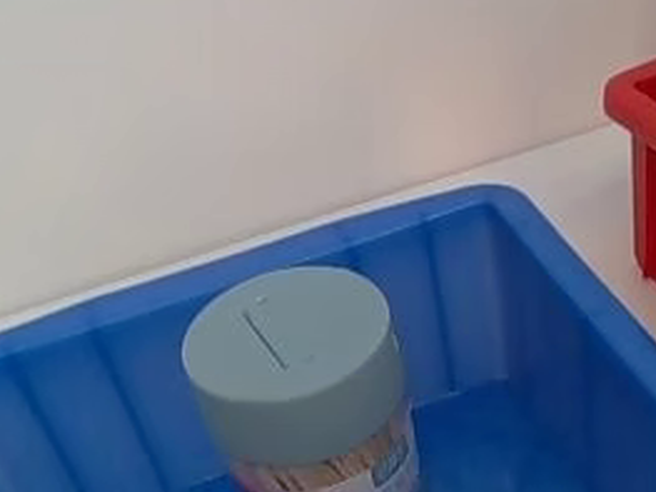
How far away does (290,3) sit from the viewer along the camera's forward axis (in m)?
0.387

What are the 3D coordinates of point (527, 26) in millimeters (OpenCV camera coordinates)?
(85, -92, 420)

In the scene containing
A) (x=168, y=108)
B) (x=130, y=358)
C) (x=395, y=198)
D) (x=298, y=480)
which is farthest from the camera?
(x=395, y=198)

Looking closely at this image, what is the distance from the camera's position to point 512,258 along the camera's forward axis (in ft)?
0.906

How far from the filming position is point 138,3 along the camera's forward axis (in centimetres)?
37.2

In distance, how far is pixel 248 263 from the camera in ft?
0.909

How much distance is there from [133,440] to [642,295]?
0.603 ft

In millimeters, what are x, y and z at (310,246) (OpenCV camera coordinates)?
(-4, 0, 279)

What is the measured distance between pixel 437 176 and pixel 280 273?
8.38 inches

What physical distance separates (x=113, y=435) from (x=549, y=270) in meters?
0.133

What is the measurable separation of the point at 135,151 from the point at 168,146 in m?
0.012

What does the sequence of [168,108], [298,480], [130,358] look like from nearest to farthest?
[298,480]
[130,358]
[168,108]

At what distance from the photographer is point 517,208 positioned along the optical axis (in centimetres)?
27.7

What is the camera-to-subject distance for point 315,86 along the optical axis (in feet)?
1.333

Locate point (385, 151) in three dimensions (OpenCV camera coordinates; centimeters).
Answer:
(2.5, -4.0, 43.0)

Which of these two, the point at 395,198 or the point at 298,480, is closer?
the point at 298,480

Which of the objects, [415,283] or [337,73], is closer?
[415,283]

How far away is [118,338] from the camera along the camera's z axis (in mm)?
271

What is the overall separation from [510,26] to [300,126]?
9.7 cm

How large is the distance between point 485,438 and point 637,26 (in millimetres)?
228

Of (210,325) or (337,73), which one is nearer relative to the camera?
(210,325)

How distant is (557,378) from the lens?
26.6 centimetres

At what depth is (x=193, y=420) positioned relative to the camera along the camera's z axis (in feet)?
0.949
